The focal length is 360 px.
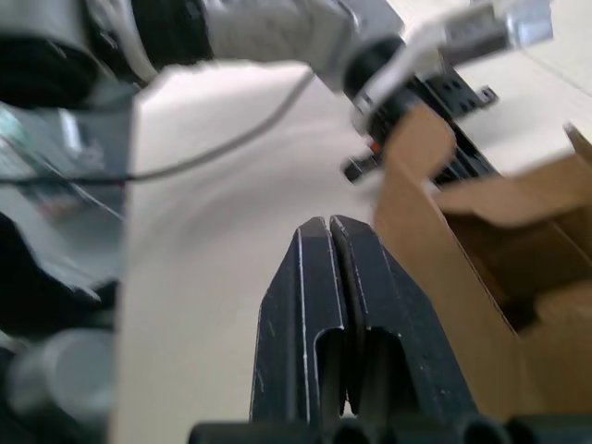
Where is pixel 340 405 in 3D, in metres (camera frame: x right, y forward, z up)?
(0.007, 0.063, -0.032)

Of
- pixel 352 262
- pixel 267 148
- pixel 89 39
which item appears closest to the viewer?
pixel 352 262

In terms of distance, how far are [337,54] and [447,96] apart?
7.0 centimetres

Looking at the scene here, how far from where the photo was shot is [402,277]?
0.069 metres

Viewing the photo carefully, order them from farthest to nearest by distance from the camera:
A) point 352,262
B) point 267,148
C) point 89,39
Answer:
point 267,148 > point 89,39 > point 352,262

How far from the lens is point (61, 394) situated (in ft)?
0.997

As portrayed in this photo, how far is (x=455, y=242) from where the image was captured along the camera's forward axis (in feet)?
0.397

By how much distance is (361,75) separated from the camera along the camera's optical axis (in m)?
0.216

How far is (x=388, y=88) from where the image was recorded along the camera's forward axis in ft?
0.659

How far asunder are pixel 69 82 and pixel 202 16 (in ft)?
0.265

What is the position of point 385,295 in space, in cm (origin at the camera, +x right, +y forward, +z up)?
(1.5, 6.4, -1.3)

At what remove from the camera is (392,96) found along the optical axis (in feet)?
0.660

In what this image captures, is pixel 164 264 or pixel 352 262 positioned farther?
pixel 164 264

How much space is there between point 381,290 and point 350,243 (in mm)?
13

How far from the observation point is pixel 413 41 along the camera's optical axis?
192 millimetres

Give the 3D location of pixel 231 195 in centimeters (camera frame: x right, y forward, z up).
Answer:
(-4.7, 25.4, 1.8)

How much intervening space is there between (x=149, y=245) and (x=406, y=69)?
190 mm

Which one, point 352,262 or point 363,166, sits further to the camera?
point 363,166

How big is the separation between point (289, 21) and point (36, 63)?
13.4 centimetres

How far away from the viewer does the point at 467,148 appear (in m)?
0.209

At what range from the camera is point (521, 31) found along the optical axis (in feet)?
0.568

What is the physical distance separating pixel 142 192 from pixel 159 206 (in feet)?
0.069

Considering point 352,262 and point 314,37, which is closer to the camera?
point 352,262
